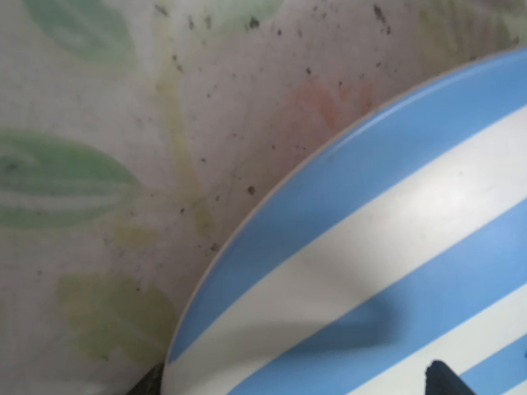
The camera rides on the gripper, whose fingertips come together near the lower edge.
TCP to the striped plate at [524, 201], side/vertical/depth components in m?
right: 0.063m, up: 0.048m, forward: 0.016m
